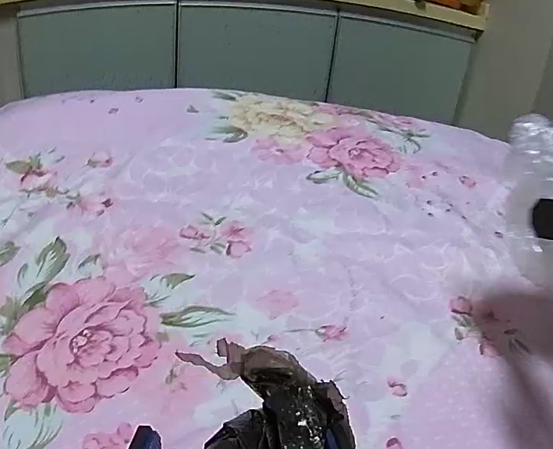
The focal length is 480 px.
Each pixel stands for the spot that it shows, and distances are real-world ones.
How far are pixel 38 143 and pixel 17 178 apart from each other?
0.051 m

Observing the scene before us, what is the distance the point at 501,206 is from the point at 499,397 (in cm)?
20.4

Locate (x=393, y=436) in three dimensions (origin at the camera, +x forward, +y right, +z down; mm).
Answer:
(182, 50, 86)

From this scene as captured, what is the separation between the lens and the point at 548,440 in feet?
0.614

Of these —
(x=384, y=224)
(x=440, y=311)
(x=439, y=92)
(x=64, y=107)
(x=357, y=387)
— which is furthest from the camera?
(x=439, y=92)

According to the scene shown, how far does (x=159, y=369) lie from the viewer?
0.641 ft

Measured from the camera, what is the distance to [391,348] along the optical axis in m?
0.223

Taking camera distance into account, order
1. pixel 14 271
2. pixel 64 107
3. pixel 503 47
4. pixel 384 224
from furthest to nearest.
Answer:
pixel 503 47
pixel 64 107
pixel 384 224
pixel 14 271

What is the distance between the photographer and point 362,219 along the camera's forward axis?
317 millimetres

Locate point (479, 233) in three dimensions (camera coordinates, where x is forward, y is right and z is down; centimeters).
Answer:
(32.8, 14.7, 0.1)

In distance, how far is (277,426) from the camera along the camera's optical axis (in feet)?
0.302

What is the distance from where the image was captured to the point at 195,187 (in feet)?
1.057

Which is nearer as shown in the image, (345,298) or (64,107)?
(345,298)

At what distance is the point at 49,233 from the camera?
0.856 ft

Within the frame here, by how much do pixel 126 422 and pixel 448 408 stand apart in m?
0.141

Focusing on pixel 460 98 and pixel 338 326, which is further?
pixel 460 98

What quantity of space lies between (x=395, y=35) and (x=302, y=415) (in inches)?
45.71

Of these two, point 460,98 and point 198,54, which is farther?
point 460,98

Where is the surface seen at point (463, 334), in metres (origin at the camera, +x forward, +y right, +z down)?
(0.239, 0.101, 0.055)

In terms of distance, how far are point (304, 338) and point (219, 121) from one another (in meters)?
0.241

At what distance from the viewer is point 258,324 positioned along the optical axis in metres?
0.226

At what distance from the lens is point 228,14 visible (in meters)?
1.011

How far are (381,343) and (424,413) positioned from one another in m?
0.043
